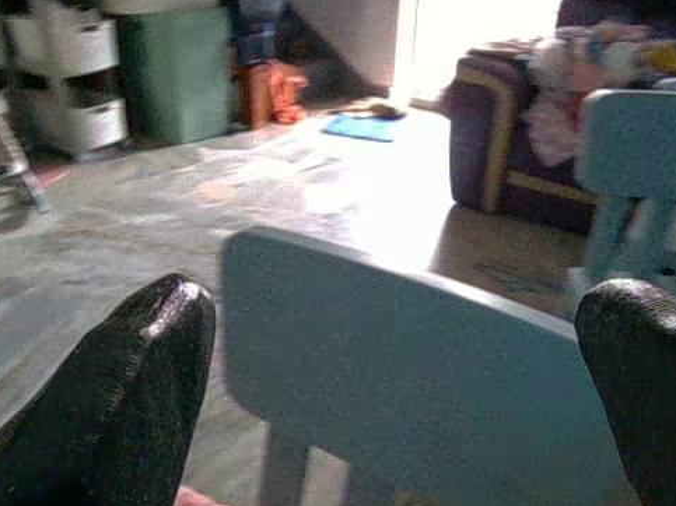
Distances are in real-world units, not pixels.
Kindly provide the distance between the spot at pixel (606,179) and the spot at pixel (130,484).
44.9 inches

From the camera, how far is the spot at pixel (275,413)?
21.5 inches

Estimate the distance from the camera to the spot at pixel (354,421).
19.6 inches

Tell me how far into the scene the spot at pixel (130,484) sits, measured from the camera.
2.6 inches

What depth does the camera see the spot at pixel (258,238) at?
19.9 inches

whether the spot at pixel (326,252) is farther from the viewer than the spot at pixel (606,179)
no

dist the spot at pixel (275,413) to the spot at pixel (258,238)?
6.8 inches

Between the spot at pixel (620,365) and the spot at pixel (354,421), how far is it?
16.9 inches

